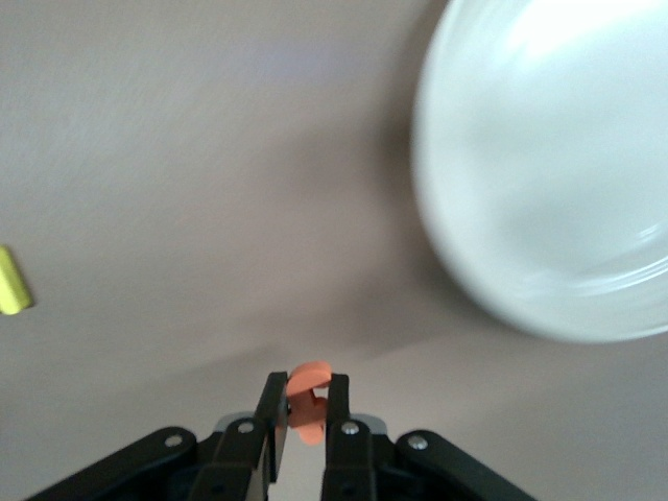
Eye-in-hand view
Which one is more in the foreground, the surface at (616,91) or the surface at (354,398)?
surface at (616,91)
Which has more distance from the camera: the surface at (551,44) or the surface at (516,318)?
surface at (516,318)
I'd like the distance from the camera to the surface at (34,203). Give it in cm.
18.3
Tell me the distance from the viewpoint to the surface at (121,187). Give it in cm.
18.3
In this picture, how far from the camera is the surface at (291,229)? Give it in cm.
19.2
